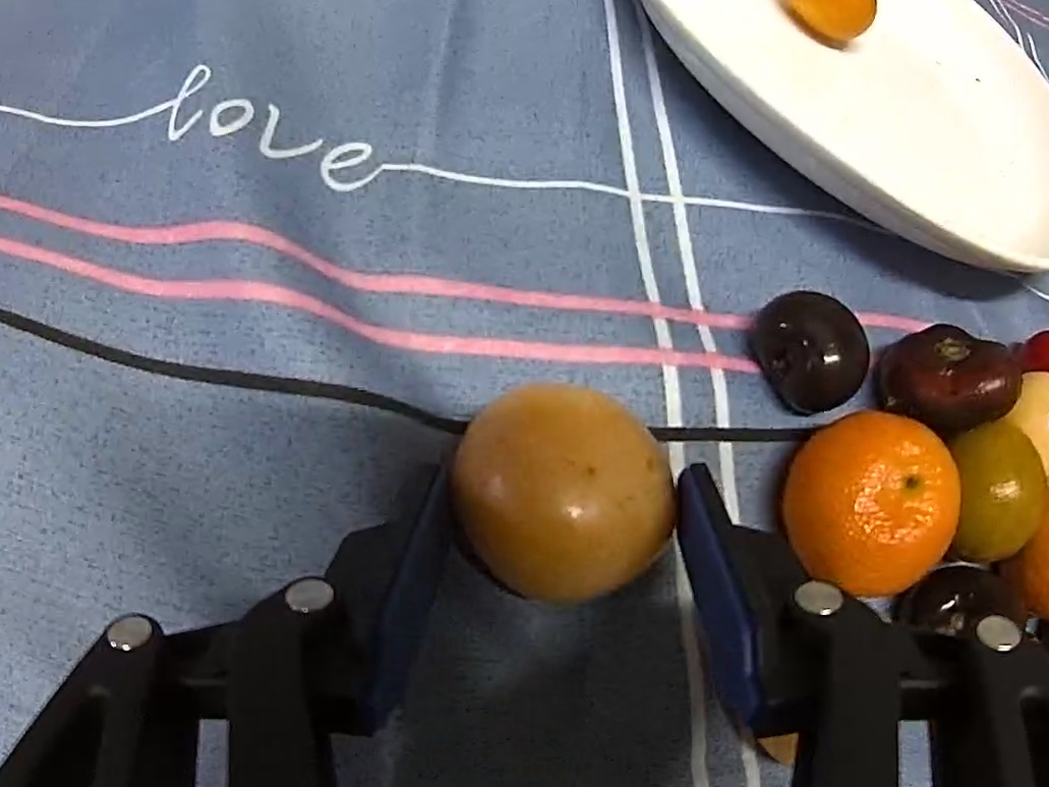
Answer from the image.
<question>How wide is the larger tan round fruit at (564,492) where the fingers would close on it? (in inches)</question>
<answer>About 1.6 inches.</answer>
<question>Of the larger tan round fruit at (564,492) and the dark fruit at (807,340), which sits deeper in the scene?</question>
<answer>The dark fruit.</answer>
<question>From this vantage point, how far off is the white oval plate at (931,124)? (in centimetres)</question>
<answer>About 23.7 centimetres.</answer>
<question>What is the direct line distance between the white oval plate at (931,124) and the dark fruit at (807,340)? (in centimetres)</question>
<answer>About 16.8 centimetres.</answer>
